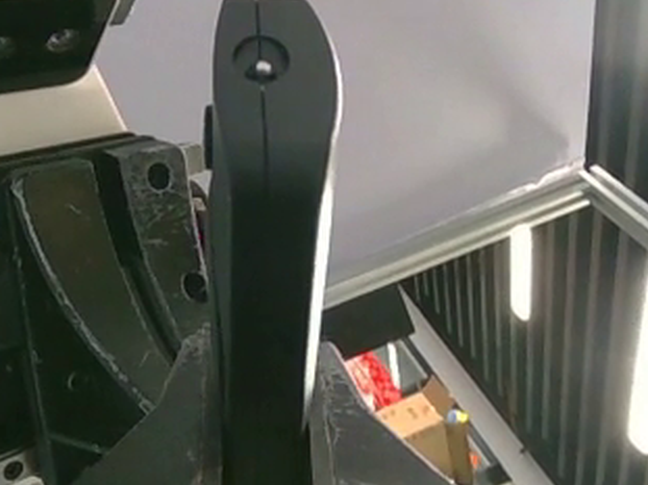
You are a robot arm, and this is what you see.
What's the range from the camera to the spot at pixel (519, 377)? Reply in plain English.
From where the picture was taken, the spot at pixel (519, 377) is about 4.24 meters away.

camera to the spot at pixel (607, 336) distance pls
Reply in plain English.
The image puts the spot at pixel (607, 336) at a depth of 3.36 meters.

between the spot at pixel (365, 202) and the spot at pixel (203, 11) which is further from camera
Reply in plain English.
Of the spot at pixel (365, 202) and the spot at pixel (203, 11), the more remote from the camera is the spot at pixel (365, 202).

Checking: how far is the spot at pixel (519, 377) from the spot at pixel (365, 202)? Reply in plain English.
Taking depth into account, the spot at pixel (519, 377) and the spot at pixel (365, 202) are 3.51 meters apart.

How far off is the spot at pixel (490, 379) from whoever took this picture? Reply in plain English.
Seen from the camera, the spot at pixel (490, 379) lies at a depth of 4.54 meters.

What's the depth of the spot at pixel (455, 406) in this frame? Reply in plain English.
The spot at pixel (455, 406) sits 4.26 meters from the camera.

